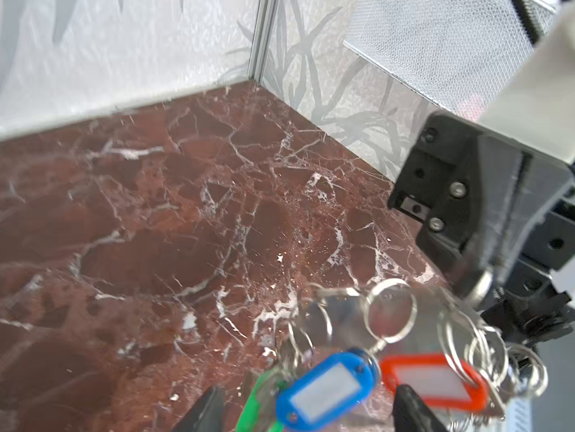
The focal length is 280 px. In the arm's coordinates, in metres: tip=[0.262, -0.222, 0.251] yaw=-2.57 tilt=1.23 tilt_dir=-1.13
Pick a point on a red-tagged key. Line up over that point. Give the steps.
Red-tagged key: at (425, 371)
Going straight down, the gripper lands at: (289, 419)
Offset right in the picture ≈ 0.046 m
Offset up in the picture ≈ 0.012 m
Picture right, in the arm's axes = (cos(yaw), sin(yaw)) = (cos(-2.57), sin(-2.57)) = (-0.841, -0.541)
Picture up, in the arm's axes = (-sin(yaw), cos(yaw)) = (0.541, -0.841)
Move = offset right × picture right + offset up × picture up = 0.046 × (-0.841, -0.541) + 0.012 × (0.541, -0.841) = (-0.032, -0.035) m
Target = tip + move = (0.262, -0.222) + (-0.032, -0.035) = (0.230, -0.257) m
Length of the move = √((-0.032)² + (-0.035)²) = 0.047 m
Lined up before the move (within 0.02 m)? 0.047 ≥ 0.02, so no
